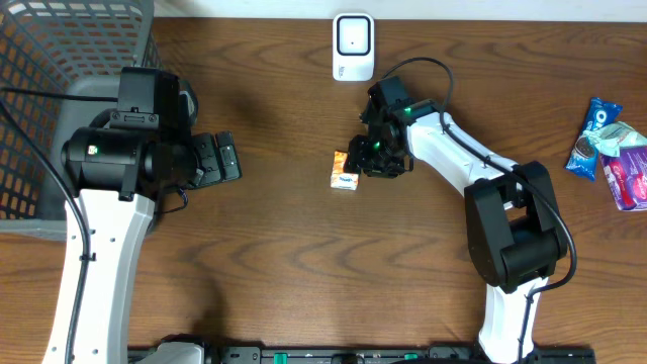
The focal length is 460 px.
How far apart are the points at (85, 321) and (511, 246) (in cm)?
42.6
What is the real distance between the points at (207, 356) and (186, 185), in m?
0.28
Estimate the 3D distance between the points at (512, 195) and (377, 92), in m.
0.32
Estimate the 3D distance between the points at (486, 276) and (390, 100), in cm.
32.8
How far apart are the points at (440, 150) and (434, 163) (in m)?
0.04
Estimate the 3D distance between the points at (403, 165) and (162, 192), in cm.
45.1
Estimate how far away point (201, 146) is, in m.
0.59
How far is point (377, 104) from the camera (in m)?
0.78
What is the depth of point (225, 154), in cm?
61.2
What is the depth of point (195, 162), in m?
0.58
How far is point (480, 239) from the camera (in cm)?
52.3
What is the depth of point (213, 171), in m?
0.59
